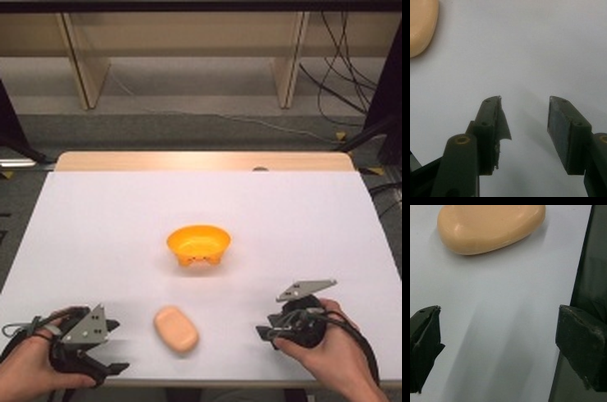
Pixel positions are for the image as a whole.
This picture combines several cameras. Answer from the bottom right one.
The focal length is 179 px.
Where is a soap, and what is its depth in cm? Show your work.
Position in the image: (491, 226)
Edges: (438, 229), (535, 229)
Size in pixels = 535 - 438 = 97 px
Physical size ≈ 8.1 cm
Depth = focal length * physical size / size in pixels = 179 * 8.1 / 97 = 14.9 cm
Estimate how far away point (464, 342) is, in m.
0.135
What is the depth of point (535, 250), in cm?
15.5
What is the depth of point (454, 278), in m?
0.153
